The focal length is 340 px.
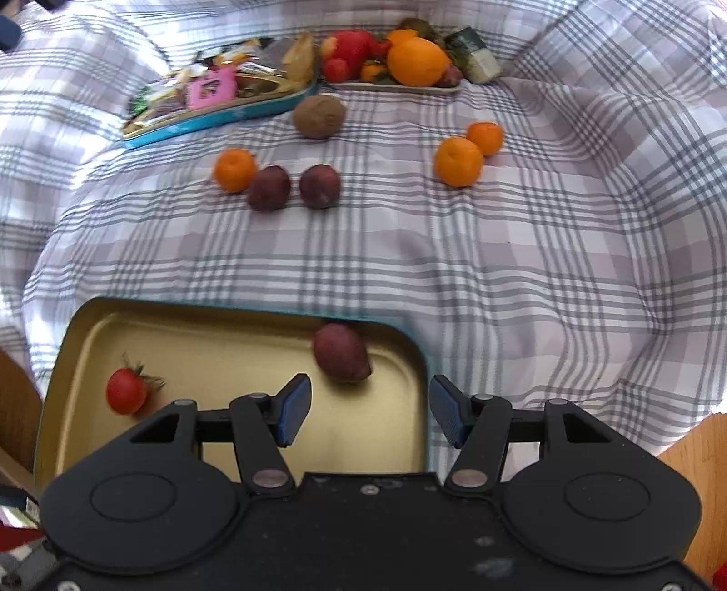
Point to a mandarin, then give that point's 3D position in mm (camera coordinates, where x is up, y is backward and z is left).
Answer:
(234, 169), at (117, -275, 125)

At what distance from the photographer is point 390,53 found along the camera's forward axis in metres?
0.34

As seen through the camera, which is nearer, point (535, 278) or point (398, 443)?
point (398, 443)

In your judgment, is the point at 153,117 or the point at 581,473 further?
the point at 153,117

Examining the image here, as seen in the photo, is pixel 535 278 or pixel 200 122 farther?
pixel 200 122

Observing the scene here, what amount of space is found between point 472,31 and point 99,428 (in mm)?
658

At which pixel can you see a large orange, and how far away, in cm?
(417, 62), 32.6 cm

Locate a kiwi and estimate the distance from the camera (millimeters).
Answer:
(318, 116), 303 millimeters

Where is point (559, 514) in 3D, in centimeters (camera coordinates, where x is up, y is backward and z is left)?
(-3.6, -4.2, -3.1)

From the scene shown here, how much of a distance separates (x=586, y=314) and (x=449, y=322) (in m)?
0.12

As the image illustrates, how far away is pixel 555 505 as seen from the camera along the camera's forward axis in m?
0.04

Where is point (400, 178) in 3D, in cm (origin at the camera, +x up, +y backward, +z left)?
(10.9, -29.4, -2.5)

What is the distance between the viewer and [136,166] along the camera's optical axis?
34.4 cm

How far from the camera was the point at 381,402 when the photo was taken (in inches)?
8.83

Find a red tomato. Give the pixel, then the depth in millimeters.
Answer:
(126, 397), 195 millimeters

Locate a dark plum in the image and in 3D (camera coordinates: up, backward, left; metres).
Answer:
(341, 357), at (-0.036, -0.209, 0.019)

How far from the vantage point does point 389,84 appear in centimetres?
36.8

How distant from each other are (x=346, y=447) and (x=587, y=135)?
37.6 cm

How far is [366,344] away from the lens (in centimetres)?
23.6

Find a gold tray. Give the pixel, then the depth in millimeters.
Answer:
(227, 318), 235 millimeters

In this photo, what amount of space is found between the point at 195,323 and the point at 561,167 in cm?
38.0

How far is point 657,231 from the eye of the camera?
226mm

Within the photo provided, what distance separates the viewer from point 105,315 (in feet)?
0.79
